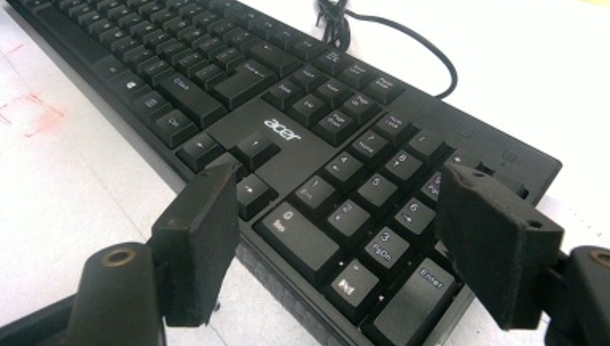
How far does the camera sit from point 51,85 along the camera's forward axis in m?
0.240

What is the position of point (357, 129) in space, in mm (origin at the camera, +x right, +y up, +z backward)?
(27, 22, -178)

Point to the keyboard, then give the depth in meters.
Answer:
(289,128), 0.181 meters

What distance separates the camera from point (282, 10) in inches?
11.91

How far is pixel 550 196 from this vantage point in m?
0.169

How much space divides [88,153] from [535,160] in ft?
0.772

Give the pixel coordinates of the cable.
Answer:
(397,26)

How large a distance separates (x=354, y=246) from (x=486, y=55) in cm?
19.9

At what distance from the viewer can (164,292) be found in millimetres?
68

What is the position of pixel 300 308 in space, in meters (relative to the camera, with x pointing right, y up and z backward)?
(-0.002, -0.052, -0.133)

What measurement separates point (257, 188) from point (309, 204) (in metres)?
0.025

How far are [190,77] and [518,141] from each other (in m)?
0.186

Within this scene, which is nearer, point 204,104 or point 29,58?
point 204,104

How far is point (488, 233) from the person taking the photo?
0.249 ft

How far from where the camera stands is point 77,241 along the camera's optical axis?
160 mm

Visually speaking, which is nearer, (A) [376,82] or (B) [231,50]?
(A) [376,82]

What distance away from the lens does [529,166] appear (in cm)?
15.9

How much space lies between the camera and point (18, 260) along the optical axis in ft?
0.508

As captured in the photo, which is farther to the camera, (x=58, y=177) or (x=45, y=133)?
(x=45, y=133)
